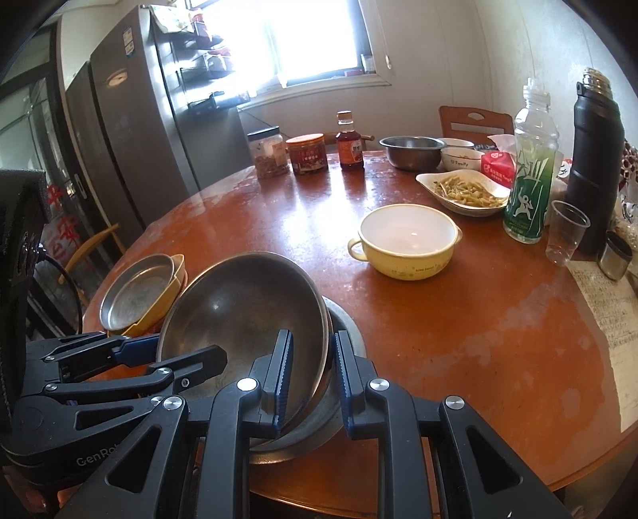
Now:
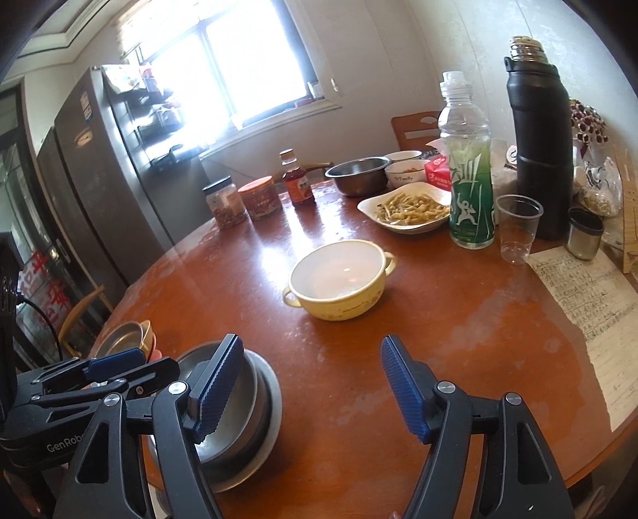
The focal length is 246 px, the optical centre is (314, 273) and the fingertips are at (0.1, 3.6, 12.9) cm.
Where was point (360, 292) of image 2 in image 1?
[436, 254]
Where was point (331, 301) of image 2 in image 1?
[407, 257]
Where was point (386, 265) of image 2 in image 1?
[457, 235]
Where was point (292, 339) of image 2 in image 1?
[353, 292]
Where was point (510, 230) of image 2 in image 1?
[557, 234]
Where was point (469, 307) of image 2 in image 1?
[521, 292]
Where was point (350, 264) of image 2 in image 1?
[418, 228]
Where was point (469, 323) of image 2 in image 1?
[521, 306]
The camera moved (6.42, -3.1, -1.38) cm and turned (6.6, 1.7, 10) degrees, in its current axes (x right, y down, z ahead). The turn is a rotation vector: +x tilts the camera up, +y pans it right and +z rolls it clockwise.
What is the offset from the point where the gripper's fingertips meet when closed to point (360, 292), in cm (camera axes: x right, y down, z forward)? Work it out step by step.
In image 1: (436, 254)
Lens distortion: too large to triangulate
Depth: about 23.1 cm
Right of the camera = (x - centre x) * depth / focal length = (360 - 314) * 23.1 / 246 = 4.3 cm
Down from the camera = (y - centre y) * depth / focal length = (292 - 273) * 23.1 / 246 = 1.8 cm
Offset = (right, down, depth) - fingertips = (4.3, 1.8, 23.1) - (0.1, 3.6, 12.9) = (4.2, -1.8, 10.2) cm
Would the fingertips close on that exact spot? no
